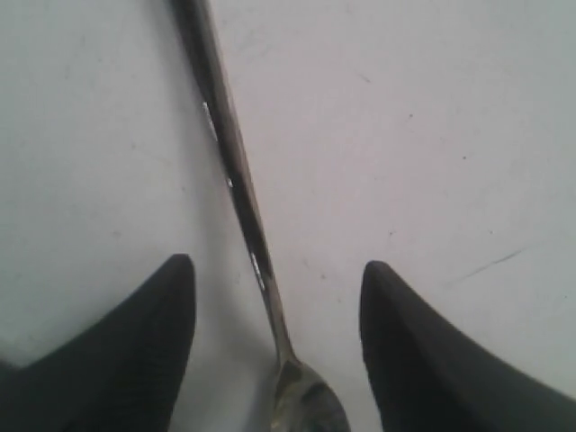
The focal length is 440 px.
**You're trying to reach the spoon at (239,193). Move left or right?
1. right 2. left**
2

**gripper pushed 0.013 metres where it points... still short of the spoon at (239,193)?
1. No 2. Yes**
2

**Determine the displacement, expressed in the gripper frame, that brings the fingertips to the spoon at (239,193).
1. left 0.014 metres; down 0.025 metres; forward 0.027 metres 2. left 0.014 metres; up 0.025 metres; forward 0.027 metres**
2

